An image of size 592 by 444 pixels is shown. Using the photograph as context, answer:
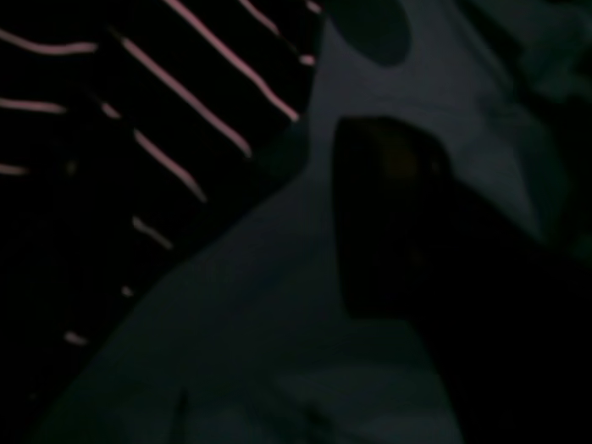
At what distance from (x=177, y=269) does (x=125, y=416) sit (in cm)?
6.5

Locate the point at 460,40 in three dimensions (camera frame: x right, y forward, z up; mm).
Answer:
(88, 252, 98)

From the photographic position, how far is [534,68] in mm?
259

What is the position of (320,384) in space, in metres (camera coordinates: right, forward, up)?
(0.010, 0.214, -0.073)

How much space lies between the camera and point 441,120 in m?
0.245

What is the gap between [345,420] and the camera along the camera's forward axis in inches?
8.43

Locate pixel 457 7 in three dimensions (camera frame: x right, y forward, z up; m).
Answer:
(0.088, 0.255, 0.118)

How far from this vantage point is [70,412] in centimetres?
18.8

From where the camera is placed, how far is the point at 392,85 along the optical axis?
0.790 feet

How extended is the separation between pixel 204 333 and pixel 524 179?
0.173m

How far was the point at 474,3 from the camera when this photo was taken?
10.14 inches

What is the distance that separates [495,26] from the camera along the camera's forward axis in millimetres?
258

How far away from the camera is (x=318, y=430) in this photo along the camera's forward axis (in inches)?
8.31

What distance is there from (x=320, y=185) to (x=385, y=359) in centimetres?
8.4

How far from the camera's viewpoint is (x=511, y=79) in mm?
255

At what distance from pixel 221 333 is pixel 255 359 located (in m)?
0.019

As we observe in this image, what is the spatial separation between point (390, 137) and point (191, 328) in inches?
5.19

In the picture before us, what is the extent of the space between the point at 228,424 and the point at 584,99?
0.252 m
